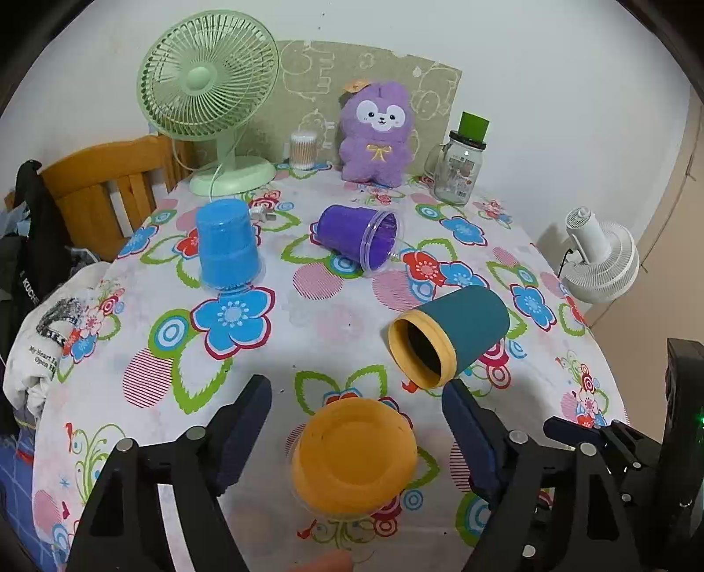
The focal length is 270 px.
Of two statements, 'the blue cup near (228, 253) is left of the centre' and 'the blue cup near (228, 253) is right of the centre', which is false, the first or the second? The second.
Looking from the camera, where would a wedge on the purple plush toy stop it from drifting sideways into the blue cup near (228, 253), right or left? Left.
Suppose the purple plush toy exactly fills one box and the blue cup near (228, 253) exactly fills another. Which box holds the blue cup near (228, 253), the bigger box or the smaller box? The smaller box.
True or false: the blue cup near (228, 253) is not larger than the purple plush toy in real life? True.
Sweeping a ruler's edge bottom-to-top across the picture, which object does it meet first, the purple plush toy or the blue cup near (228, 253)? The blue cup.
With two side-by-side cameras at this spot, which would have the bigger pixel offset between views: the purple plush toy or the blue cup near (228, 253)? The blue cup.
